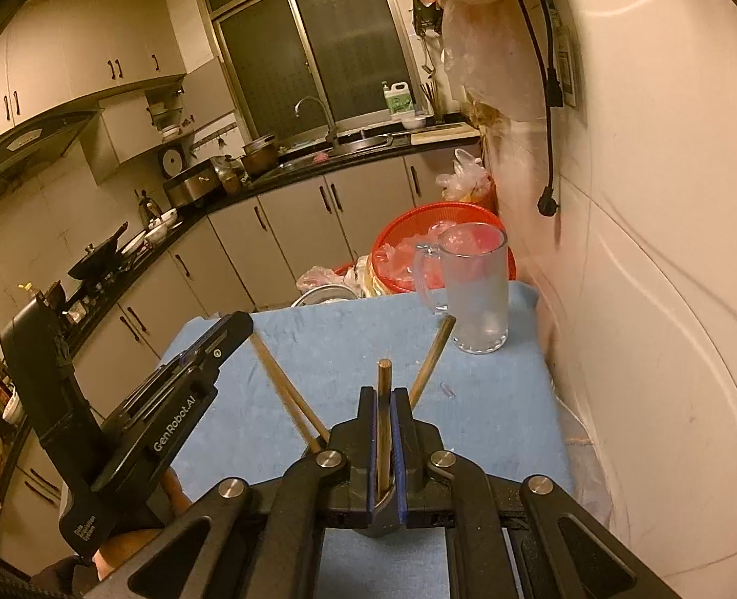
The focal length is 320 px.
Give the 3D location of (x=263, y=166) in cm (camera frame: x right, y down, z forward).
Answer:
(-62.0, -78.7, 166.7)

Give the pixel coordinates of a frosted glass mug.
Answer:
(474, 293)

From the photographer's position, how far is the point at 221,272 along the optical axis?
63.44 inches

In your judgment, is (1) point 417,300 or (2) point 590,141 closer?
(2) point 590,141

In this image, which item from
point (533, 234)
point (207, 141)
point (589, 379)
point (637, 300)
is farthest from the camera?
point (207, 141)

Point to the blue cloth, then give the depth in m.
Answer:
(333, 339), 0.478 m

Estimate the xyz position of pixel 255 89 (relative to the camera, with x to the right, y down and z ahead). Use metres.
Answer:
(-0.733, -1.359, 1.604)

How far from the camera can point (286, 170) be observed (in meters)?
1.462

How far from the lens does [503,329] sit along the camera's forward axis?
372 millimetres

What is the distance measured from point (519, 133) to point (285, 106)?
1626 millimetres

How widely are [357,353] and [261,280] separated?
1.459m

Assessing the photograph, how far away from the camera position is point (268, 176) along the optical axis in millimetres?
1519

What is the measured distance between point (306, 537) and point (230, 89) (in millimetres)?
2215

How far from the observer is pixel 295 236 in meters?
1.548

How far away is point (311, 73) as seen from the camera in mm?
1524

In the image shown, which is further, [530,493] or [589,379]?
[589,379]

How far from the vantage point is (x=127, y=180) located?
1.416m

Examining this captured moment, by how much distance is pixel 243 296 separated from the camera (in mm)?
1785

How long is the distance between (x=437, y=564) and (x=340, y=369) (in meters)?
0.282
